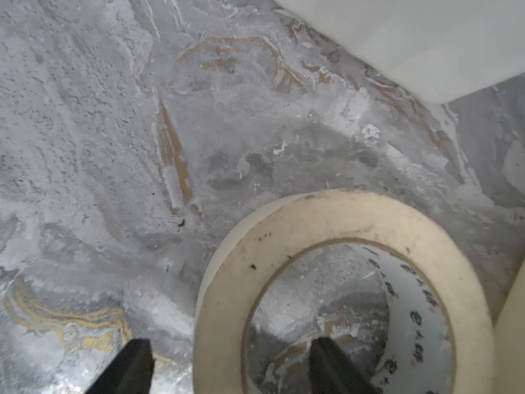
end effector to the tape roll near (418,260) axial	2.4 centimetres
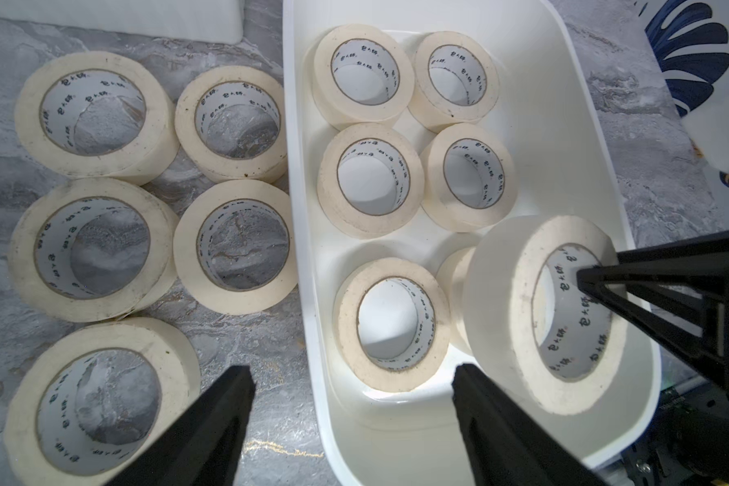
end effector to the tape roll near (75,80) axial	21.6 centimetres
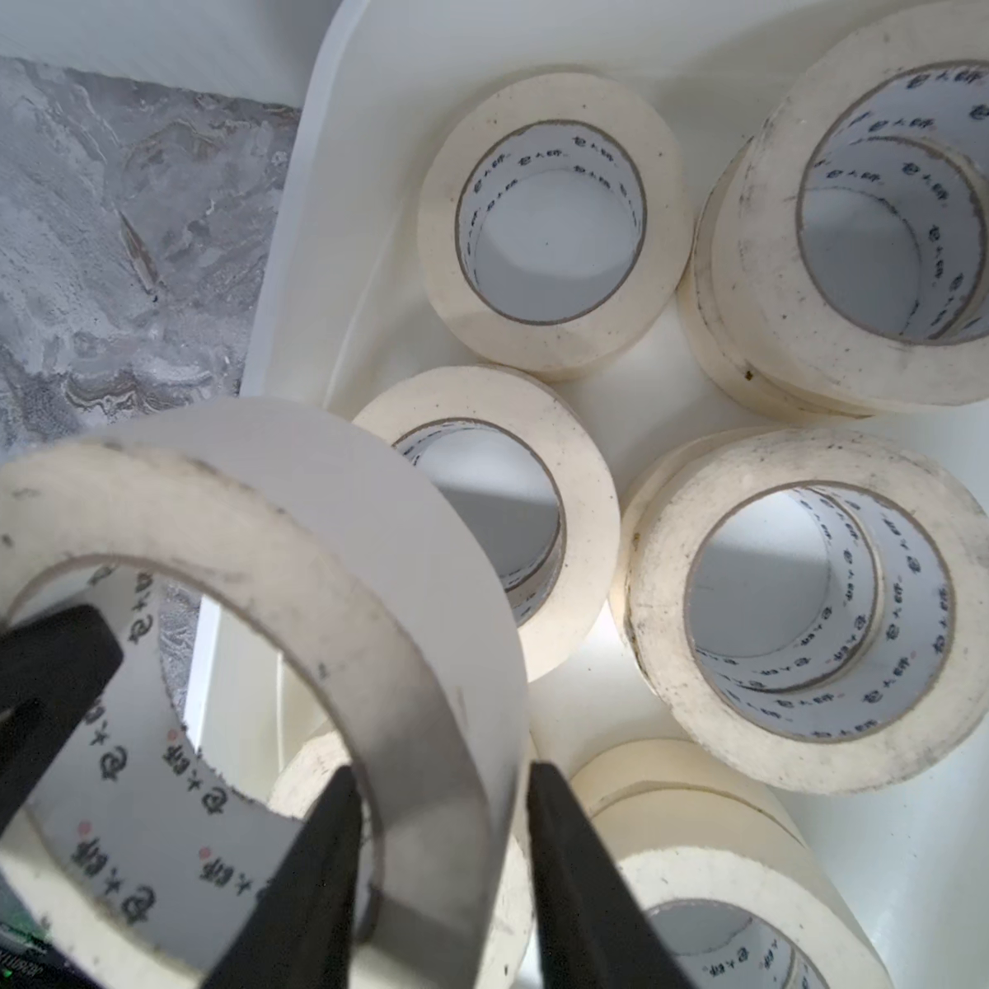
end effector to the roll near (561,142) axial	22.8 centimetres
